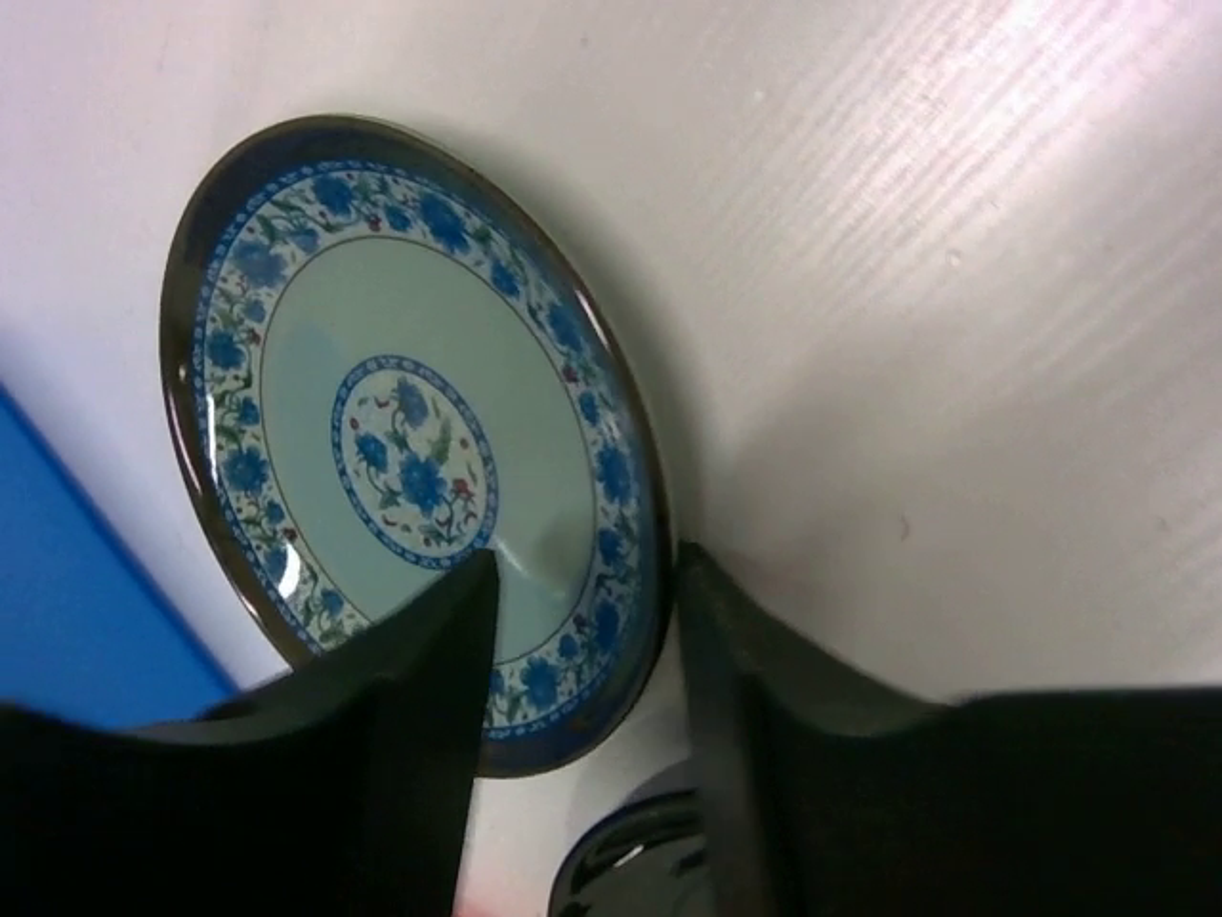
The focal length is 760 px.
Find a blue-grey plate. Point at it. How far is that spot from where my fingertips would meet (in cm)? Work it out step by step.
Where the fingertips would meet: pixel (588, 562), depth ≈ 14.9 cm
Blue-grey plate: pixel (401, 392), depth ≈ 16.2 cm
Ahead = object depth − fingertip depth = 16.2 − 14.9 = 1.3 cm
Right of the fingertips ≈ -4.1 cm
Down from the fingertips ≈ -3.5 cm
Distance = √(ahead² + right² + down²) = √(1.3² + (-4.1)² + (-3.5)²) = 5.5 cm
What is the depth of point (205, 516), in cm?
20.1
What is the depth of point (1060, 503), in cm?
10.8
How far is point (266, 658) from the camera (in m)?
0.25
